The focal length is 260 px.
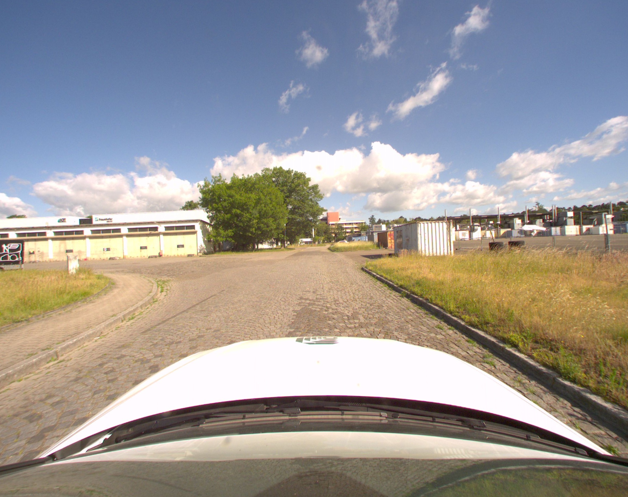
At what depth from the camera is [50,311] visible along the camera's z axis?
6074 millimetres

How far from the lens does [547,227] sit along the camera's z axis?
72.5 m

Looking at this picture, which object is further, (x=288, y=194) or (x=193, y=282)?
(x=288, y=194)

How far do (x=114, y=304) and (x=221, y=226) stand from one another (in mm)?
35612

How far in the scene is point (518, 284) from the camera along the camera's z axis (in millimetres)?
5623

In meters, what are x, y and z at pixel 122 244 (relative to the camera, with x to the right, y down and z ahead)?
(-30.38, -0.66, 40.44)

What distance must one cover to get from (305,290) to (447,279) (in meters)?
4.07

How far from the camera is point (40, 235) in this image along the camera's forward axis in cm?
4081

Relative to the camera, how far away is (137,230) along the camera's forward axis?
133ft

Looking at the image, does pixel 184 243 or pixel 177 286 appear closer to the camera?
pixel 177 286

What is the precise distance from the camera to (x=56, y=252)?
40.8 m

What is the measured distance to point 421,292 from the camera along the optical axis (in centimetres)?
670

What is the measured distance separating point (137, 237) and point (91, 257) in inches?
314

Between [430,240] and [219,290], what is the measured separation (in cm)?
1446

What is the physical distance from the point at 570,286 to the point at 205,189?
138 feet

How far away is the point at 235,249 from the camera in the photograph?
4899cm

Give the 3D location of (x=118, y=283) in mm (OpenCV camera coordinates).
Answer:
(-8509, 1487, 11160)

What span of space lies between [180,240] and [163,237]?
8.66ft

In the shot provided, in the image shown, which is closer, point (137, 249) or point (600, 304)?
point (600, 304)

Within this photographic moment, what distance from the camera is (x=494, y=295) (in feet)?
17.3

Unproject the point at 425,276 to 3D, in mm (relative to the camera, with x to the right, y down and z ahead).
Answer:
(3511, 870, 8093)

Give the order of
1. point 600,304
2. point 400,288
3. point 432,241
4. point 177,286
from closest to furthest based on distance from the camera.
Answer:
1. point 600,304
2. point 400,288
3. point 177,286
4. point 432,241

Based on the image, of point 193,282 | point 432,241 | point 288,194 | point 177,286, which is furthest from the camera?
point 288,194
